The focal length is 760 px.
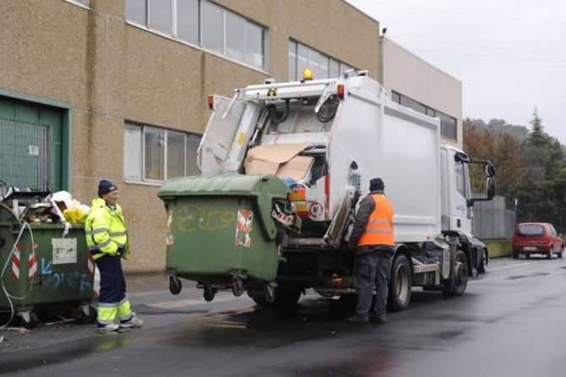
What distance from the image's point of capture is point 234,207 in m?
8.29

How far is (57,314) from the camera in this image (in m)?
9.88

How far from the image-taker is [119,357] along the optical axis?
23.9 ft

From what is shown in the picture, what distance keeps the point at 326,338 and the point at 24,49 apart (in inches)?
345

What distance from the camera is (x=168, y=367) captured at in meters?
6.83

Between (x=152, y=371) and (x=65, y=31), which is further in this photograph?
(x=65, y=31)

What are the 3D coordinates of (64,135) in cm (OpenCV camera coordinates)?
(-435, -105, 1509)

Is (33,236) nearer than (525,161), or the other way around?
(33,236)

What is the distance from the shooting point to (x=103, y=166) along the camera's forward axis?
1580 cm

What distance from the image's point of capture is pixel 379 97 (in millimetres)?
10664

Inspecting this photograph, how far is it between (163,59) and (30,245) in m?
9.24

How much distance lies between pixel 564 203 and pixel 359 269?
47.5 meters

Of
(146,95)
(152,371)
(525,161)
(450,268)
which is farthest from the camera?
(525,161)

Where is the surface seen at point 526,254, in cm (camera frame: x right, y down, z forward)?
(1000, 269, 3103)

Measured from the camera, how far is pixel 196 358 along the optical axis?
7.22 metres

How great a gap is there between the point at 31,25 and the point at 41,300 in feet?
22.5

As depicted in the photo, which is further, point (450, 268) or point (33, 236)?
point (450, 268)

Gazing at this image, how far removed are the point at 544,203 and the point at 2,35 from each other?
46224mm

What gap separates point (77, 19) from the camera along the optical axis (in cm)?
1520

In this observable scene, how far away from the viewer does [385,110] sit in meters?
10.9

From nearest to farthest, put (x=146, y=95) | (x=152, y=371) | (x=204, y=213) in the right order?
(x=152, y=371)
(x=204, y=213)
(x=146, y=95)

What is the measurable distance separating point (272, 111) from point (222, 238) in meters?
2.98

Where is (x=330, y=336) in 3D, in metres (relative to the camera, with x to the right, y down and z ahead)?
(0.54, 1.67, 8.53)
